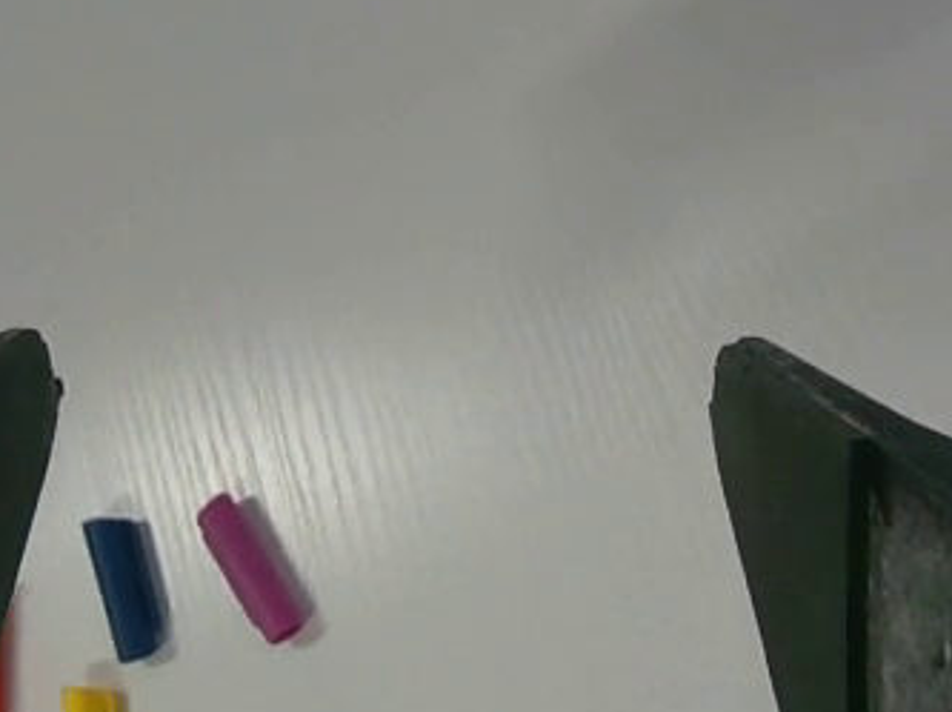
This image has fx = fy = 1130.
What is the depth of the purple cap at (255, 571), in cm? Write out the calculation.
True size: about 4.2 cm
Edges: (215, 499), (292, 636)
Apparent size = sqrt((292 - 215)^2 + (636 - 499)^2) = 157 px
Distance from the camera = focal length * true size / apparent size = 1130 * 4.2 / 157 = 30.2 cm
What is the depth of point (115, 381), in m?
0.345
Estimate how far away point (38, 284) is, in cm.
36.8
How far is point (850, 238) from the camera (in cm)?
26.4
